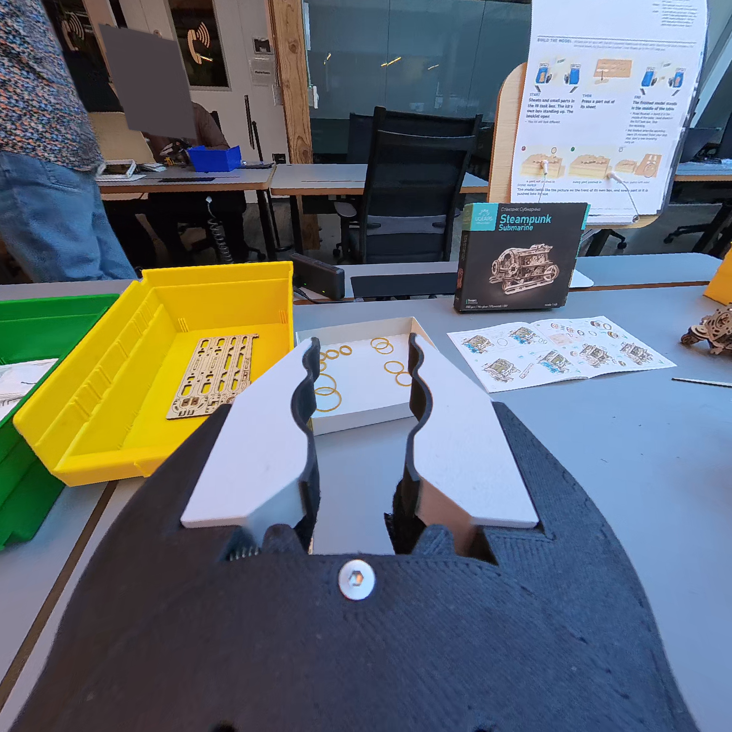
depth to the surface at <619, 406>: 0.391 metres
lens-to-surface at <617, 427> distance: 0.366 metres
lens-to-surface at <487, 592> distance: 0.049 metres
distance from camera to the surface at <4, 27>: 0.696 metres
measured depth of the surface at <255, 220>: 3.482 metres
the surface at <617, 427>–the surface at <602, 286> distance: 0.430 metres
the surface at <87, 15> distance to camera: 2.982 metres
